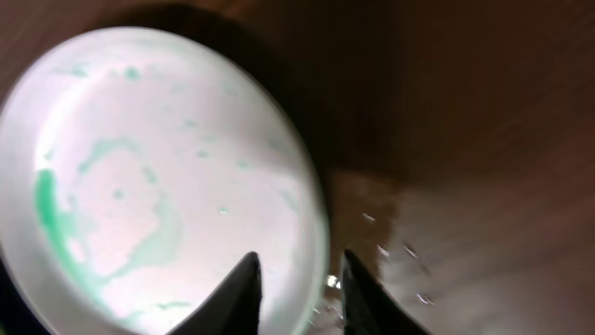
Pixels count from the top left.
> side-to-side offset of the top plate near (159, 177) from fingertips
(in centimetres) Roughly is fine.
Left by 7 cm
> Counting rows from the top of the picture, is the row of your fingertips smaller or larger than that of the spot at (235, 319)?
Smaller
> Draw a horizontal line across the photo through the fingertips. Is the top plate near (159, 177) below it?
No
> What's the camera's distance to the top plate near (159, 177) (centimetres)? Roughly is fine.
16 cm
